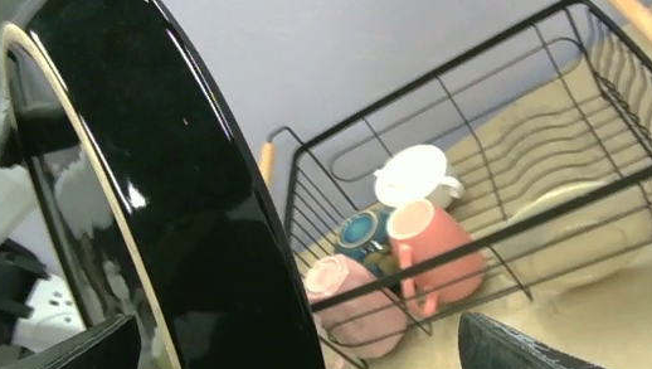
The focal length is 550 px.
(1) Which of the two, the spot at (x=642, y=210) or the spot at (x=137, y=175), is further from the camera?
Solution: The spot at (x=642, y=210) is the farther one.
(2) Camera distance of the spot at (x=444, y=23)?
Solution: About 78.3 cm from the camera.
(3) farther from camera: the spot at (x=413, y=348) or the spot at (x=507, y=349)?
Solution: The spot at (x=413, y=348) lies farther out.
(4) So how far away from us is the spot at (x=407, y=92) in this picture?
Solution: Its depth is about 74.6 cm.
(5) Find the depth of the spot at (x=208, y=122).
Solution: Depth: 10.7 cm.
